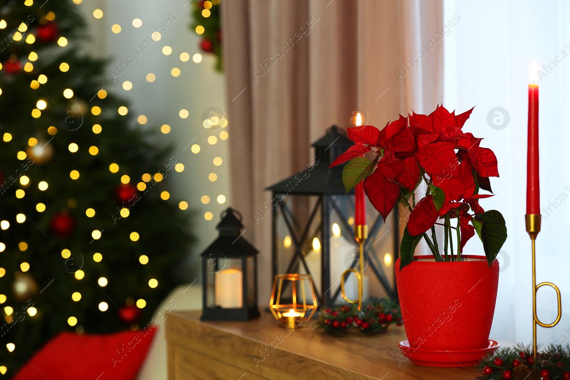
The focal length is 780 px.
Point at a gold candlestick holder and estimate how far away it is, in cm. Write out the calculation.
Pixel: (532, 234)
Opposite edges: (532, 213), (535, 356)
Span in pixels = √((535 − 532)² + (356 − 213)²) = 143 px
Actual span ≈ 19.3 cm
Depth = focal length × actual span ÷ span in pixels = 780 × 19.3 ÷ 143 = 105.3 cm
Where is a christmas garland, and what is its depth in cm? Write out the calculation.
Pixel: (361, 318)
Opposite edges: (316, 324), (400, 312)
Span in pixels = √((400 − 316)² + (324 − 312)²) = 85 px
Actual span ≈ 14.7 cm
Depth = focal length × actual span ÷ span in pixels = 780 × 14.7 ÷ 85 = 134.9 cm
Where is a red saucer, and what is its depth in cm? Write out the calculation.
Pixel: (446, 356)
Opposite edges: (403, 355), (499, 345)
Span in pixels = √((499 − 403)² + (355 − 345)²) = 97 px
Actual span ≈ 13.7 cm
Depth = focal length × actual span ÷ span in pixels = 780 × 13.7 ÷ 97 = 110.2 cm
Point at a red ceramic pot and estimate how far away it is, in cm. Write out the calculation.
Pixel: (448, 302)
Opposite edges: (400, 302), (495, 301)
Span in pixels = √((495 − 400)² + (302 − 301)²) = 95 px
Actual span ≈ 13.5 cm
Depth = focal length × actual span ÷ span in pixels = 780 × 13.5 ÷ 95 = 110.8 cm
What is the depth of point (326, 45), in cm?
175.0
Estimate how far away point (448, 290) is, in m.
1.108
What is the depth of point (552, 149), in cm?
131.3
